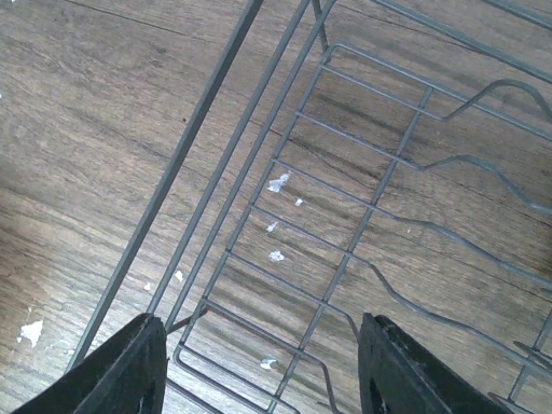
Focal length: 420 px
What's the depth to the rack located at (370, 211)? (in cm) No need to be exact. approx. 24 centimetres
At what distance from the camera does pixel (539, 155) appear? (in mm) approx. 246 millimetres
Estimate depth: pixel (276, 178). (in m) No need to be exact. approx. 0.26 metres
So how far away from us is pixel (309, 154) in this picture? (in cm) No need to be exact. approx. 26 centimetres
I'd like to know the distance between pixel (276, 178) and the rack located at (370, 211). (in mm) approx. 61 millimetres
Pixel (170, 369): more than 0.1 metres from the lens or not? yes
